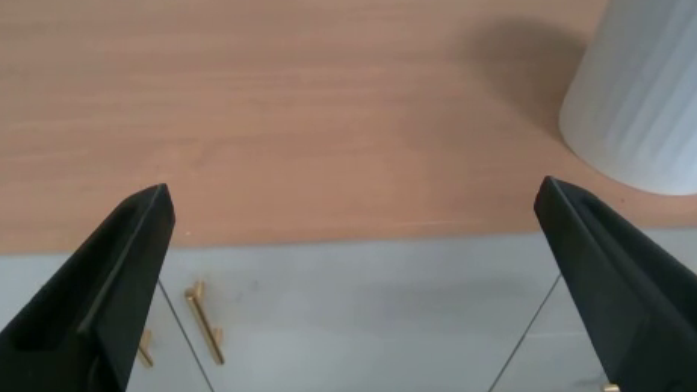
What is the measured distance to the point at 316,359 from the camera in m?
0.624

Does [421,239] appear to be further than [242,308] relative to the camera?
No

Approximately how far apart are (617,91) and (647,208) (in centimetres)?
10.6

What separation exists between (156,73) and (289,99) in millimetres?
161

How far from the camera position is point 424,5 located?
69.3cm

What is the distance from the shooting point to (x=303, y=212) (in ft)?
1.338

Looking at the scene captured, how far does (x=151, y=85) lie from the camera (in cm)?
52.8

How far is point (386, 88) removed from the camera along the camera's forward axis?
54.2 cm

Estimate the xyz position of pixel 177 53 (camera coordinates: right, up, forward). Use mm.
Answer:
(-202, 168, 574)

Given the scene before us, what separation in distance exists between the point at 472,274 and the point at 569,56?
0.308 m

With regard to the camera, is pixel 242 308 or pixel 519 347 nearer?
pixel 242 308

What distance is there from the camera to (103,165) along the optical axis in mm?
437

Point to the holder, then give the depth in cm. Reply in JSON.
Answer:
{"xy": [685, 64], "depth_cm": 36.3}

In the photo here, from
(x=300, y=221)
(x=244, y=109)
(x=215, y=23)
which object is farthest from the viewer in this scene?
(x=215, y=23)

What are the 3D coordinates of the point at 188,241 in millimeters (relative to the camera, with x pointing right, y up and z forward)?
(-129, -37, 386)

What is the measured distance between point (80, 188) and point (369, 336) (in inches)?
14.00

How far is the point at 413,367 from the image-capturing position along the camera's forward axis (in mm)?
671

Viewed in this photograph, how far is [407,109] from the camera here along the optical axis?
515 millimetres
